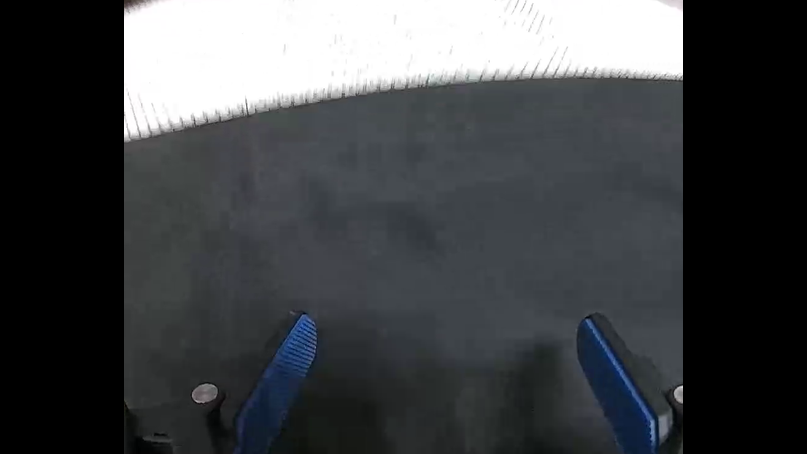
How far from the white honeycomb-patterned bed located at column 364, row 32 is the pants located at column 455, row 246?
0.256 m
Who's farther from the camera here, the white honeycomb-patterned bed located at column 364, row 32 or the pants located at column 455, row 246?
the white honeycomb-patterned bed
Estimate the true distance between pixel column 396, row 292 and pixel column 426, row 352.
0.029 m
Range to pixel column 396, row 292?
0.162 m
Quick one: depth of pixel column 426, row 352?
0.147 m
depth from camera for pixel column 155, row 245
0.167 m
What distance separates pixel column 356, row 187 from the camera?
0.198 m
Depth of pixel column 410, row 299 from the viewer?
0.161 m
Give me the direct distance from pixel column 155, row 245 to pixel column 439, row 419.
0.158 m
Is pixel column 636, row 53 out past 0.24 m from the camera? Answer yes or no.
yes
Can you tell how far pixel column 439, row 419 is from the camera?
0.131 m
